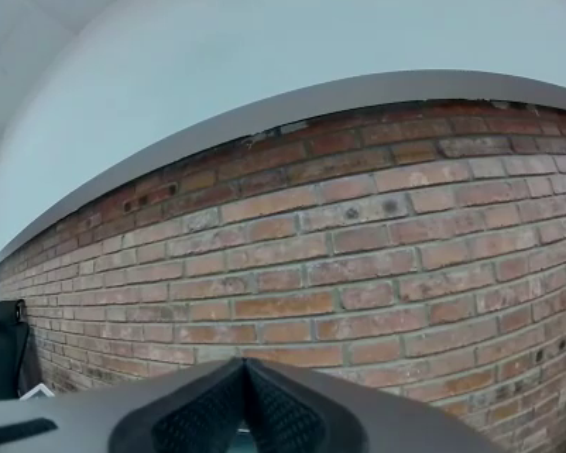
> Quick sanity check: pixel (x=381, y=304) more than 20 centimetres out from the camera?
yes
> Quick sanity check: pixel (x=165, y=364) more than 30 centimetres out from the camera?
yes
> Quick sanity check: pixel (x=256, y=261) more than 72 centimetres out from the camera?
no
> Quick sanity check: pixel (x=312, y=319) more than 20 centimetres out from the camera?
yes
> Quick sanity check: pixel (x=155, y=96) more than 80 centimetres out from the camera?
no
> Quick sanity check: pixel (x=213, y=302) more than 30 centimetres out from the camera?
yes
